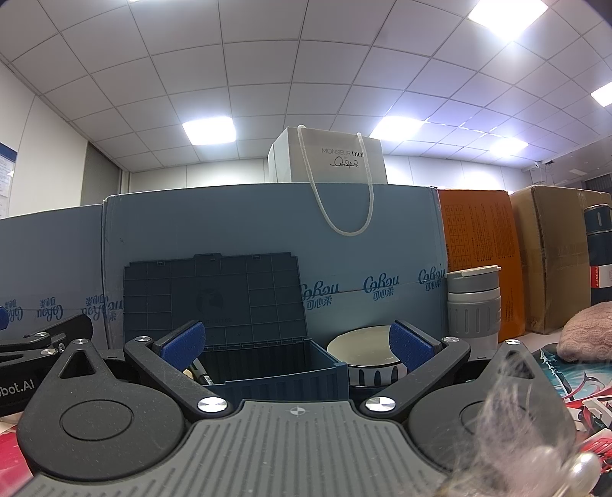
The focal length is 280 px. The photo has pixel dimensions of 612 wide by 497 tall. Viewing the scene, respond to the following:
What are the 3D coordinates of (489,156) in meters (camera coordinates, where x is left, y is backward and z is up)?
(-3.516, -4.099, 1.771)

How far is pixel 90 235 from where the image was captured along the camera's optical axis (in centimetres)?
30.7

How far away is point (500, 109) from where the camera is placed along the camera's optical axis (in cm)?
259.5

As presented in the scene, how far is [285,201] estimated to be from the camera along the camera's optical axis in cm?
34.2

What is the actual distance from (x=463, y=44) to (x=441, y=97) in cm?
95.0

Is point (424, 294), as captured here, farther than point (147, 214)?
Yes

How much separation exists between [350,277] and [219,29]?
7.082 feet

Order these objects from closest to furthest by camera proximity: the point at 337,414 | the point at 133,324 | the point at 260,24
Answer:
1. the point at 337,414
2. the point at 133,324
3. the point at 260,24

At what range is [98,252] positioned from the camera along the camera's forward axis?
1.013 feet

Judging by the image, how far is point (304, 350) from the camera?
29.4cm

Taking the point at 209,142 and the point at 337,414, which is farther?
the point at 209,142

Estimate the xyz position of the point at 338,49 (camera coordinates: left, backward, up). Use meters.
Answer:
(-0.357, -1.914, 1.705)

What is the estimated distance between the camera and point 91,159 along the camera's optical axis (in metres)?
2.793

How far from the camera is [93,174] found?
2.861 meters

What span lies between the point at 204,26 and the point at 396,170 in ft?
11.432

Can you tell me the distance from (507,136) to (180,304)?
492.6 cm

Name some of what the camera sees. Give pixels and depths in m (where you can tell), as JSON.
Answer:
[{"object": "brown carton", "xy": [558, 256]}, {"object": "cream bowl", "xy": [363, 350]}, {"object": "orange box", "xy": [482, 263]}, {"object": "grey-and-white cup", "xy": [474, 306], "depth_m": 0.314}, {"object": "white gift bag", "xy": [328, 164], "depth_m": 0.382}, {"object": "dark flask", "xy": [599, 252]}]

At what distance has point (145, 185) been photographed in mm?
3882
